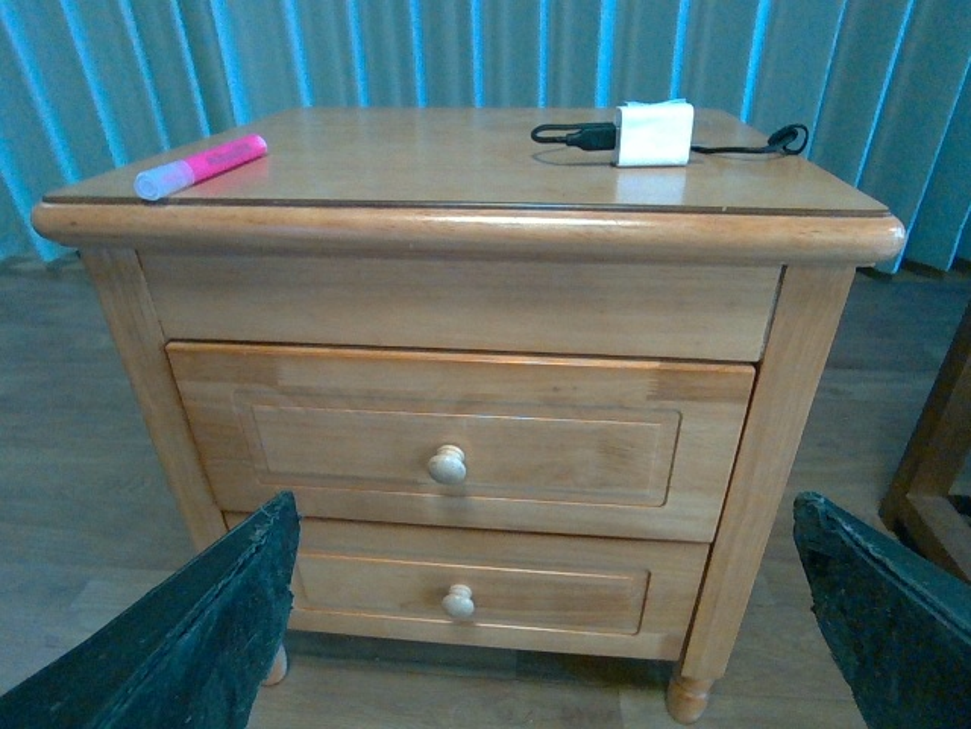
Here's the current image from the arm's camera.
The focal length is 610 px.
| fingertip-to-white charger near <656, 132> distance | 33.9 cm. |
